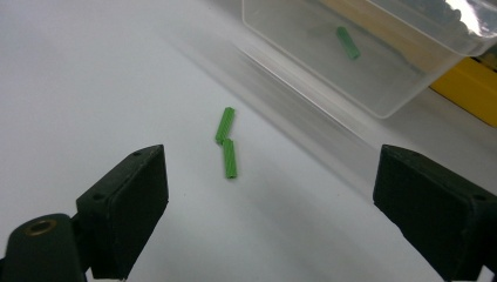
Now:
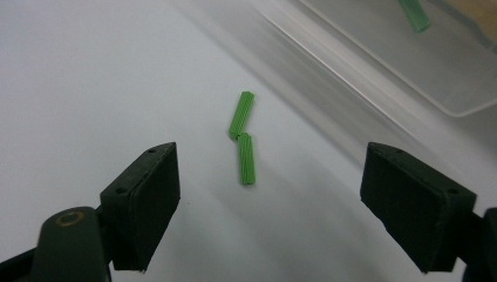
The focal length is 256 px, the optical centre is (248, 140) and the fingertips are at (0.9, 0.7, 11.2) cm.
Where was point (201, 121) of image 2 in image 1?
[192, 130]
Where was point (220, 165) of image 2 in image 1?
[208, 164]
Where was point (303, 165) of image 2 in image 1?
[276, 163]
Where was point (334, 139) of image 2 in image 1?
[299, 142]
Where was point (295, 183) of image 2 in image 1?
[271, 177]
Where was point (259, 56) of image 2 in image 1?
[238, 81]
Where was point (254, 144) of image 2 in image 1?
[236, 147]
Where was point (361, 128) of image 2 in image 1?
[319, 132]
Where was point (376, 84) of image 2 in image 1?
[329, 98]
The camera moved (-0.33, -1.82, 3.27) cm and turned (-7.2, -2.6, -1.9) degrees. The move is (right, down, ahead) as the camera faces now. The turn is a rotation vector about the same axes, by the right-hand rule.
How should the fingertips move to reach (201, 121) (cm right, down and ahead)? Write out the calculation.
Match in image 1: (192, 130)
Lens distortion: small
Without the rotation = (192, 130) rotated by (7.2, 2.6, 1.9) degrees = (204, 96)
Disparity in y = 96 − 121 = -25 px
Pixels from centre = 96 − 140 = -44 px
Depth = (focal length × move down − pixels from centre × move ahead) / disparity = (256 × (-1.82) − (-44) × 3.27) / (-25) = (-465.92 − (-143.88)) / (-25) = -322.04 / (-25) = 12.9 cm
Right of the camera = (x − centre x) × depth / focal length = (201 − 248) × 12.9 / 256 = -2.4 cm
Down from the camera = (y − centre y) × depth / focal length = (121 − 140) × 12.9 / 256 = -1.0 cm
Offset = (right, down, depth) − fingertips = (-2.4, -1.0, 12.9) − (0.9, 0.7, 11.2) = (-3.3, -1.7, 1.7) cm
Would the fingertips close on that exact spot? no
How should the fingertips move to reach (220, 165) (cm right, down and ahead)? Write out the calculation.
Match in image 1: (208, 164)
Lens distortion: small
Without the rotation = (208, 164) rotated by (7.2, 2.6, 1.9) degrees = (220, 131)
Disparity in y = 131 − 165 = -34 px
Pixels from centre = 131 − 140 = -9 px
Depth = (focal length × move down − pixels from centre × move ahead) / disparity = (256 × (-1.82) − (-9) × 3.27) / (-34) = (-465.92 − (-29.43)) / (-34) = -436.49 / (-34) = 12.8 cm
Right of the camera = (x − centre x) × depth / focal length = (220 − 248) × 12.8 / 256 = -1.4 cm
Down from the camera = (y − centre y) × depth / focal length = (165 − 140) × 12.8 / 256 = 1.2 cm
Offset = (right, down, depth) − fingertips = (-1.4, 1.2, 12.8) − (0.9, 0.7, 11.2) = (-2.3, 0.5, 1.6) cm
Would the fingertips close on that exact spot? maybe
